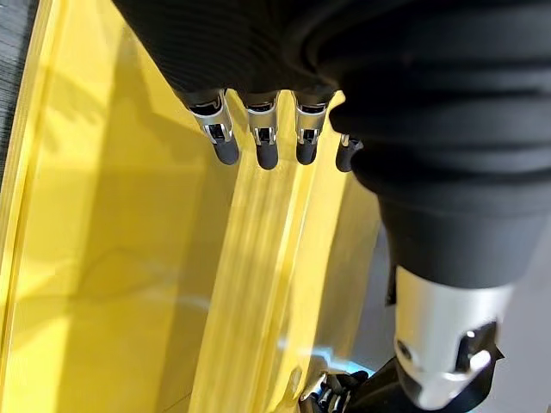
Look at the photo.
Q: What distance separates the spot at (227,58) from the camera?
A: 7.3cm.
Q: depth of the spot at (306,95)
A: 12.4cm.
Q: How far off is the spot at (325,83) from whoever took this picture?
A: 8.1cm.
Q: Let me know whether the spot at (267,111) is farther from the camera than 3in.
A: Yes.
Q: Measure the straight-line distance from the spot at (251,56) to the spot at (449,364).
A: 9.8cm.
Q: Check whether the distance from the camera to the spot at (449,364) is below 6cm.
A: No.
